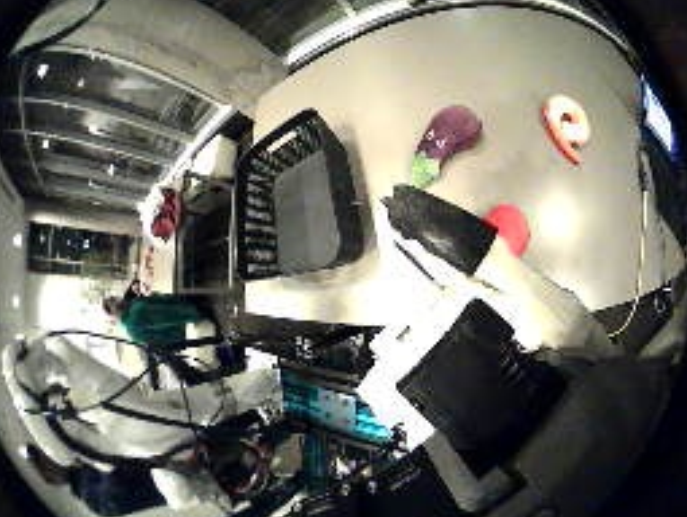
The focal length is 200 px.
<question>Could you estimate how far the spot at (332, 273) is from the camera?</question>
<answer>48.5 cm</answer>
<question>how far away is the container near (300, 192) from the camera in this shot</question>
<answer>55.0 cm</answer>
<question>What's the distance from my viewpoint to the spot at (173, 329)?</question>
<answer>155.8 cm</answer>
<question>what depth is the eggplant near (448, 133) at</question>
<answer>30.6 cm</answer>
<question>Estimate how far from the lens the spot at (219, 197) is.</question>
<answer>204.2 cm</answer>
